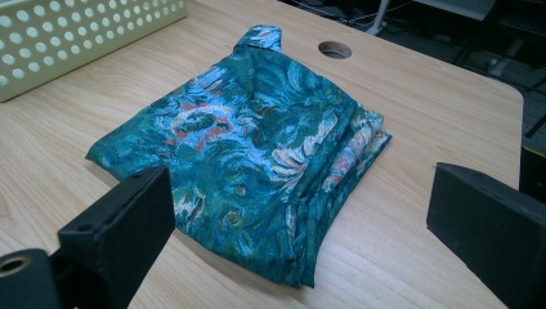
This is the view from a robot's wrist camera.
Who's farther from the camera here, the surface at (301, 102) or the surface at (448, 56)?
The surface at (448, 56).
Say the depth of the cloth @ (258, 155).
0.251 m.
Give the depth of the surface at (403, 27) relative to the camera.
2.007 m.
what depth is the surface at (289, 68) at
0.293 m.
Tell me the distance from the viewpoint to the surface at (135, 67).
0.337 m.
